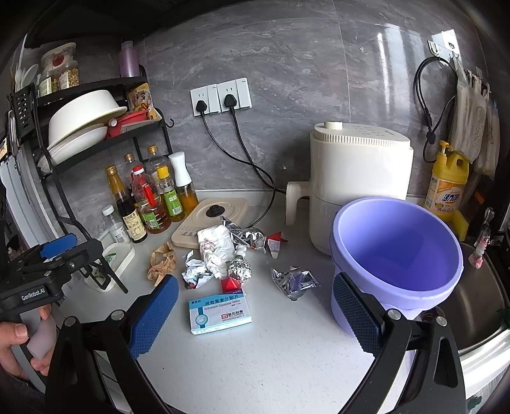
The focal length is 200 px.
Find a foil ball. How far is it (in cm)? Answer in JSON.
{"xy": [240, 270], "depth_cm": 36.5}
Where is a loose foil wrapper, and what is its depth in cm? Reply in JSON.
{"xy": [295, 282], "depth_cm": 32.0}
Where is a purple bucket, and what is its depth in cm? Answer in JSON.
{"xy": [398, 248], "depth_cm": 27.5}
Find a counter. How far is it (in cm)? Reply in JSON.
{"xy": [255, 366], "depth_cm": 23.3}
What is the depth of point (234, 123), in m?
0.503
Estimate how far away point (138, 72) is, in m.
0.395
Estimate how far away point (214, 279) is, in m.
0.395
